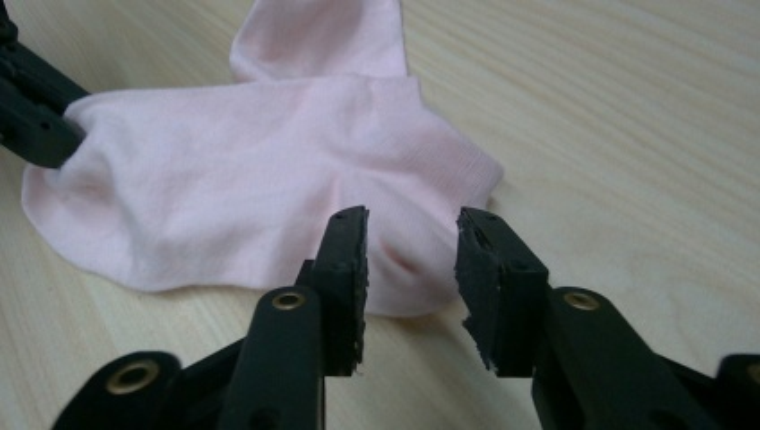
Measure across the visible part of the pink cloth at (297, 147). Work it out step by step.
Actual size ≈ 15.7 cm
Opposite edges: (79, 126), (500, 168)
Size in the image = √((500 − 79)² + (168 − 126)²) = 423 px
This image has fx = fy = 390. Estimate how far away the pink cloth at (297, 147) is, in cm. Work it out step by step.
Distance = focal length × actual size ÷ size in the image = 390 × 15.7 ÷ 423 = 14.5 cm
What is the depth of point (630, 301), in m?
0.12
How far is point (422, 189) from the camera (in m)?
0.14
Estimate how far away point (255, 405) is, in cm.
4.8
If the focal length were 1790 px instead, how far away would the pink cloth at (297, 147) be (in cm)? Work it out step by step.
Distance = focal length × actual size ÷ size in the image = 1790 × 15.7 ÷ 423 = 66.4 cm
